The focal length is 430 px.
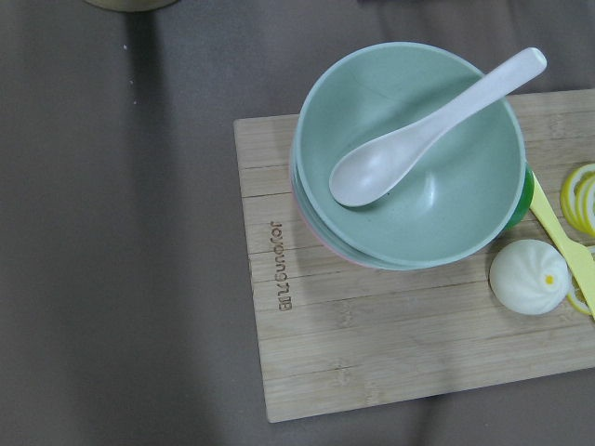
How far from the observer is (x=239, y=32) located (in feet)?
1.19

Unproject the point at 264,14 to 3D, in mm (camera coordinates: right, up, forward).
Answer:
(-29, 177, 366)

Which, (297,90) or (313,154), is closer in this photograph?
(313,154)

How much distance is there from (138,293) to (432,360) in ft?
0.79

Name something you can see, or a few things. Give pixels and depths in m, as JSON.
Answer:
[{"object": "white spoon", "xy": [418, 139], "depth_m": 0.274}, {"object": "small white bun", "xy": [530, 277], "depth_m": 0.328}, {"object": "wooden board", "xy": [372, 353], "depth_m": 0.343}, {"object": "green bowl", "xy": [465, 195], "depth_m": 0.283}]

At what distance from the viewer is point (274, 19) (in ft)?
1.20

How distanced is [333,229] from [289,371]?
153mm

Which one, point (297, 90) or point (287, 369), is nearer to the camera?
point (287, 369)

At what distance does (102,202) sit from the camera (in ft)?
1.11

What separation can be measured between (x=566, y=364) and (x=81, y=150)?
1.430ft

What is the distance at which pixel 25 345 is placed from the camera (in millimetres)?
324

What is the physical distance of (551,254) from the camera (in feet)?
1.10

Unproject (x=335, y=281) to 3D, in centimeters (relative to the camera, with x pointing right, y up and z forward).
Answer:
(2.9, -4.7, 34.3)

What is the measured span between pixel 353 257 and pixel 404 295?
0.351 ft

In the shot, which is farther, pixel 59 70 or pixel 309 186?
pixel 59 70

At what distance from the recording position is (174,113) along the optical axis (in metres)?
0.35

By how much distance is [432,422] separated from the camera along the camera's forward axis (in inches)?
13.78

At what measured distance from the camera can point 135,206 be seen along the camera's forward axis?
13.41 inches
